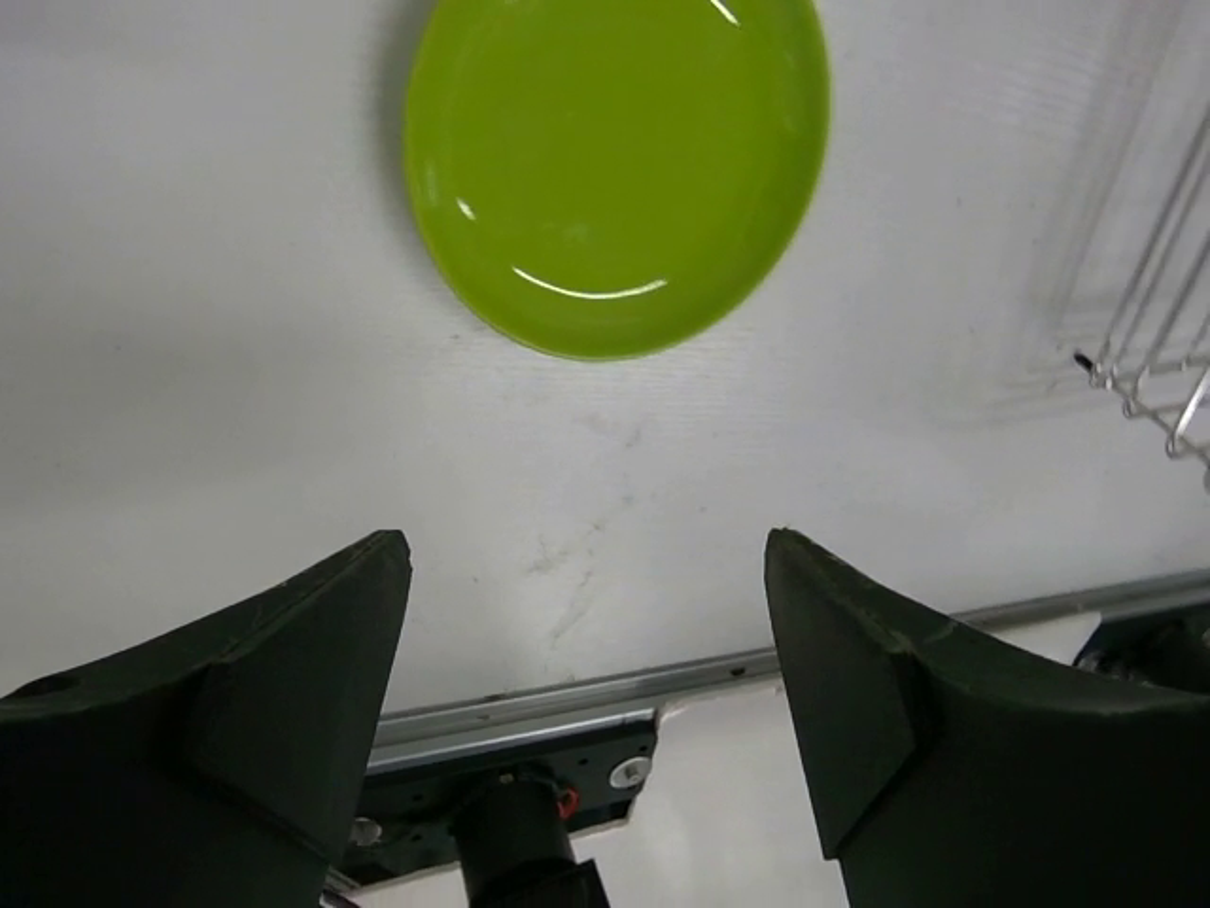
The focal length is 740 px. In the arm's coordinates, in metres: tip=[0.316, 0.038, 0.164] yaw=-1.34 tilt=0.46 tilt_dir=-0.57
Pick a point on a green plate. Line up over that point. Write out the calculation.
Green plate: at (615, 156)
Where the gripper would land: (453, 298)
Gap right in the picture ≈ 0.060 m
Gap up in the picture ≈ 0.046 m
Picture right, in the arm's axes = (cos(yaw), sin(yaw)) = (cos(-1.34), sin(-1.34)) = (0.229, -0.973)
Picture up, in the arm's axes = (-sin(yaw), cos(yaw)) = (0.973, 0.229)
Move = gap right · picture right + gap up · picture up = 0.060 · (0.229, -0.973) + 0.046 · (0.973, 0.229) = (0.058, -0.048) m
Target = tip + move = (0.316, 0.038) + (0.058, -0.048) = (0.374, -0.010) m
Distance to move = √(0.058² + (-0.048)²) = 0.075 m
Already lined up (within 0.02 m)? 0.075 ≥ 0.02, so no
